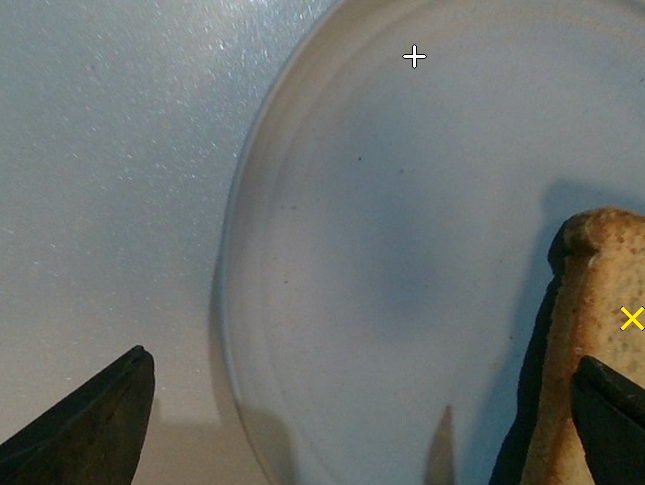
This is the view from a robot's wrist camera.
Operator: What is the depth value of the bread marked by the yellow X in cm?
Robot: Around 13.3 cm.
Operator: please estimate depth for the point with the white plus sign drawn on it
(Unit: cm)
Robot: Approximately 14.5 cm.
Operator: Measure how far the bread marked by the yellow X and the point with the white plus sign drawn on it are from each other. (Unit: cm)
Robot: Around 9.2 cm.
